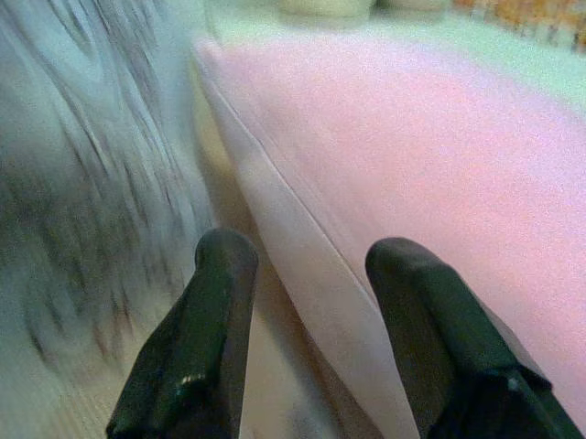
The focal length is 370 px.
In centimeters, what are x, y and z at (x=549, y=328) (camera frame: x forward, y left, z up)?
(13.4, -9.0, -3.9)

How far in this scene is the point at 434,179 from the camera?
0.193 metres

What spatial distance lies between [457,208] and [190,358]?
0.151 meters

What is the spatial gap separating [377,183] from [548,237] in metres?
0.080

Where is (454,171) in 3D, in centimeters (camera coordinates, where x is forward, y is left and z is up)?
(19.5, -8.2, 2.5)

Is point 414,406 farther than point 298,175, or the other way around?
point 298,175

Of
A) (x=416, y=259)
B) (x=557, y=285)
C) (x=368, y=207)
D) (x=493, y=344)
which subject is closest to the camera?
(x=493, y=344)

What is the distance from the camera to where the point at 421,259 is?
8.6 centimetres

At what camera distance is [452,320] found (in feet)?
0.216

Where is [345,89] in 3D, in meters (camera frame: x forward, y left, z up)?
(0.259, -0.033, 0.090)

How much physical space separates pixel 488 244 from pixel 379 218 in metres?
0.050

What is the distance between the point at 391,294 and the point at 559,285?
95 mm

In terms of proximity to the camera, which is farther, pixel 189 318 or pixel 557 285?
pixel 557 285

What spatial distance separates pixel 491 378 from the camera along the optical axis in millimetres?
58

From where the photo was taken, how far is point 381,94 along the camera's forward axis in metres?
0.251

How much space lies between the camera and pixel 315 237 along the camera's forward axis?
7.63 inches

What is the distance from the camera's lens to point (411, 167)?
0.661ft

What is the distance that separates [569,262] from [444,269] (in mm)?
107

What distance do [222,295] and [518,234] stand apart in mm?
143

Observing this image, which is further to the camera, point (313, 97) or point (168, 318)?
point (313, 97)

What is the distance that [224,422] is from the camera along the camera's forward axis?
0.065m

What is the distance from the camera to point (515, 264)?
15.1cm

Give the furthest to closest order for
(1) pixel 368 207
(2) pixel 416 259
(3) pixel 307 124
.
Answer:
(3) pixel 307 124 > (1) pixel 368 207 > (2) pixel 416 259
